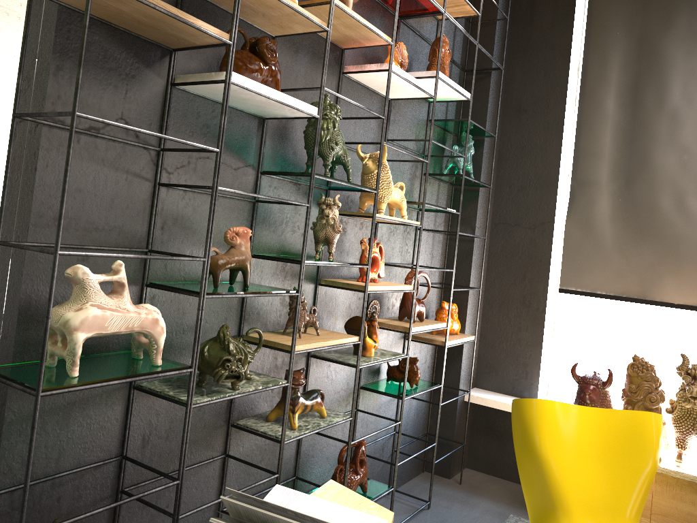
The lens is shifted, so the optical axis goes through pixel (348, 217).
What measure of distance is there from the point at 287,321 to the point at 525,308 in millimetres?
2181

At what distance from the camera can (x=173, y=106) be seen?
6.67 feet

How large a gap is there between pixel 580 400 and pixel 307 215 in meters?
1.97

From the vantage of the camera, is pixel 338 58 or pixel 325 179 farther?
pixel 338 58

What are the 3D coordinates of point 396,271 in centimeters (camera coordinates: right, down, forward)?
(28, 31, 350)

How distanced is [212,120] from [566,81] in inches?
110

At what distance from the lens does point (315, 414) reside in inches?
103

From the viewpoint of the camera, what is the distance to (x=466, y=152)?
356 centimetres

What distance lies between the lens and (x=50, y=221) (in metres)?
1.70

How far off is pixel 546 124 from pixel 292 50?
2.26 m

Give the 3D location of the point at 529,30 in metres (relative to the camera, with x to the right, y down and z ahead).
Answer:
(1.28, -1.33, 4.26)

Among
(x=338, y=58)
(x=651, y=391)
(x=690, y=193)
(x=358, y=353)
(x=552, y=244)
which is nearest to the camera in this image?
(x=358, y=353)

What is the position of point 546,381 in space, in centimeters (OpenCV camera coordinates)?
(137, 113, 417)

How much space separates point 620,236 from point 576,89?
1137mm

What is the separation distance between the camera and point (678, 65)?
372 cm

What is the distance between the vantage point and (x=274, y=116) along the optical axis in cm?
237

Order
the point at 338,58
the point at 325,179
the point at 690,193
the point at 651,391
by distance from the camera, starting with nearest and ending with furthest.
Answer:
the point at 325,179
the point at 338,58
the point at 651,391
the point at 690,193

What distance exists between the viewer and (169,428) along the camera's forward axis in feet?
6.97

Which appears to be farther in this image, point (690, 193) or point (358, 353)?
point (690, 193)

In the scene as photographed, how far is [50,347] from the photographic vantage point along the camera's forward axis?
1.62 m

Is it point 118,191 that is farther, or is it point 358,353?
point 358,353

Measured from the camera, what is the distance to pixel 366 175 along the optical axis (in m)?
2.85

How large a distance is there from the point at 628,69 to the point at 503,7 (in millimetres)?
933
